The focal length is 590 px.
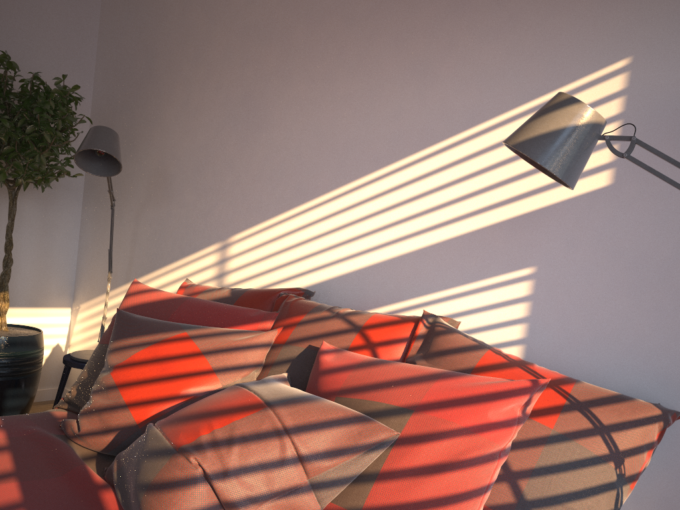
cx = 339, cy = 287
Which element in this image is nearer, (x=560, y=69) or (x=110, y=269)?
(x=560, y=69)

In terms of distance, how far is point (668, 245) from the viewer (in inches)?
65.0

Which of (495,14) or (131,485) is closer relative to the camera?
(131,485)

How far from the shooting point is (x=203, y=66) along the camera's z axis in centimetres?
306

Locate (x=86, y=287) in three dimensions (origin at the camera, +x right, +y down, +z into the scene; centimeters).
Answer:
(-163, 0, 379)

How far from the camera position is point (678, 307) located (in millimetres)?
1629

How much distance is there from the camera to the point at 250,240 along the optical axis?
2.78 meters

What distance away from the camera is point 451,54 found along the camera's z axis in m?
2.12

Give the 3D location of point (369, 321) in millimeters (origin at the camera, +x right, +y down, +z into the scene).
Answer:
(100, 116, 1988)

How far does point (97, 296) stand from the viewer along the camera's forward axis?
3697 millimetres

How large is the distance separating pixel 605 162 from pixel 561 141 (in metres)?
0.60

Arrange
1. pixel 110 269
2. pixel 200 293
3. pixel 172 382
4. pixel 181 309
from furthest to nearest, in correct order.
pixel 110 269 > pixel 200 293 > pixel 181 309 > pixel 172 382

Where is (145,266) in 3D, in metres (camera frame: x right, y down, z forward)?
(-1.11, -0.12, 3.36)

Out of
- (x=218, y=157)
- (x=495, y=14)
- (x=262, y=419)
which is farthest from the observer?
(x=218, y=157)

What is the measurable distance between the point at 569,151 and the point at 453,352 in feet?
2.29

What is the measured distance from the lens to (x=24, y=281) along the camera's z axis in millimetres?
3652

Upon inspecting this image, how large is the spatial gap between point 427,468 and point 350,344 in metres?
0.68

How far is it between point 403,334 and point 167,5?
2.50 meters

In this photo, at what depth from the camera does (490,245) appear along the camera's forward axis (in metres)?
1.99

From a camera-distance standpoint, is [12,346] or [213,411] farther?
[12,346]

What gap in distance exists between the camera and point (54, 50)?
11.8 feet

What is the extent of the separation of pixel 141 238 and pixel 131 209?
0.21 meters

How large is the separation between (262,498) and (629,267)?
3.98 feet
